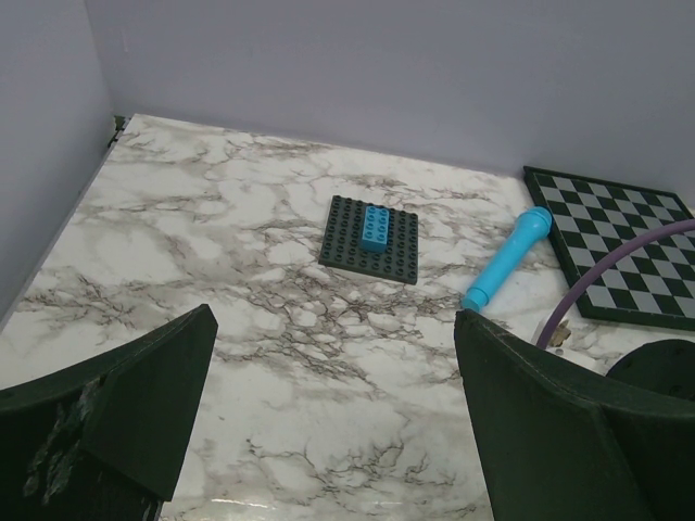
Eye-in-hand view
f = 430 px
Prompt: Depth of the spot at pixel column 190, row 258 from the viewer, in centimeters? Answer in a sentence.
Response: In this image, the depth of the spot at pixel column 190, row 258 is roughly 50.4 centimeters.

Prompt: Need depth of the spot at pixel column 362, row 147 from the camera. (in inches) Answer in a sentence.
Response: Measured from the camera, the spot at pixel column 362, row 147 is 28.5 inches away.

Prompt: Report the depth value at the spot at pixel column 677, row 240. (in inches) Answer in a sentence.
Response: Measured from the camera, the spot at pixel column 677, row 240 is 27.5 inches away.

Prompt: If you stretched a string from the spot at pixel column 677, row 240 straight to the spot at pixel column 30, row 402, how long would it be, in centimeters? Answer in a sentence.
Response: The estimated distance from the spot at pixel column 30, row 402 to the spot at pixel column 677, row 240 is 86.8 centimeters.

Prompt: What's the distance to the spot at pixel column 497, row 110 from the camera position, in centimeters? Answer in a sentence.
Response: The distance from the camera to the spot at pixel column 497, row 110 is 67.5 centimeters.

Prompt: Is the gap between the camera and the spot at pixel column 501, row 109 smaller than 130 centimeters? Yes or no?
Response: Yes.

